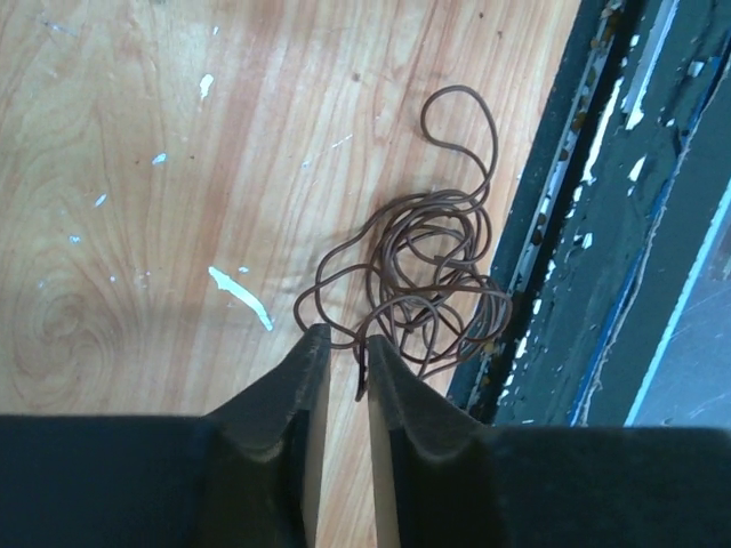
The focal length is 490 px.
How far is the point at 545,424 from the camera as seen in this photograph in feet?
0.939

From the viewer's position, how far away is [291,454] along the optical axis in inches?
2.48

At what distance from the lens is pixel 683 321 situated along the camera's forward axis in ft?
1.041

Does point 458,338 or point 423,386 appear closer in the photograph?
point 423,386

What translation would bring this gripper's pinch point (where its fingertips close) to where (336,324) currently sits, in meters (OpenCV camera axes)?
(-0.006, 0.000, 0.045)

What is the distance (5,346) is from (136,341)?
37 millimetres

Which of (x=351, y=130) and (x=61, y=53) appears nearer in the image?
(x=61, y=53)

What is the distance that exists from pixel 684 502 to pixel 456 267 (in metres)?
0.183

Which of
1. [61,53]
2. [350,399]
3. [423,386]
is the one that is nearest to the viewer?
[423,386]

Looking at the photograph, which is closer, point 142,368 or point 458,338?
point 142,368

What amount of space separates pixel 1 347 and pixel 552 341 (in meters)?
0.244

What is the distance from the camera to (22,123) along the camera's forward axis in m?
0.129

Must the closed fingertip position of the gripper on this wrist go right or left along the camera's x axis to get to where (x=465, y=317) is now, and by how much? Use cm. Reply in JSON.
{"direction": "right", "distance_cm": 5.1}

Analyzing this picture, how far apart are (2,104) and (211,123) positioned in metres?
0.055

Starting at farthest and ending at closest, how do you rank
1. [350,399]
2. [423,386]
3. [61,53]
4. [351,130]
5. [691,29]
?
[691,29], [350,399], [351,130], [61,53], [423,386]

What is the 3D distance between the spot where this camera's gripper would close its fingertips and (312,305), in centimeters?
4.4

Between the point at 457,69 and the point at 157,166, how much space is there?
0.114 metres

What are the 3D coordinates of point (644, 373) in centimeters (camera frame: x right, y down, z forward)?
(17.6, 6.3, 31.5)

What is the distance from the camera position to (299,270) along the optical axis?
7.18 inches

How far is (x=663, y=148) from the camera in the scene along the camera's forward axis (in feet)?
0.845

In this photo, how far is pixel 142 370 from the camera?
16.6cm

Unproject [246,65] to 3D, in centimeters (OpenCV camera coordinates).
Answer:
(-3.7, -6.5, 15.2)

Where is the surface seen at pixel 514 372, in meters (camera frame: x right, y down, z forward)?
(0.079, 0.052, 0.263)

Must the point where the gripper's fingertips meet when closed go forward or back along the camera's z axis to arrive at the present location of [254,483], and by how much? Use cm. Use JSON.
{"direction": "back", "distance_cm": 10.2}

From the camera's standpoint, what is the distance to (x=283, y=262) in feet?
0.585

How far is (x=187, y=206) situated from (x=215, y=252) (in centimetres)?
1.8

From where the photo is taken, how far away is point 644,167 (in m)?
0.256
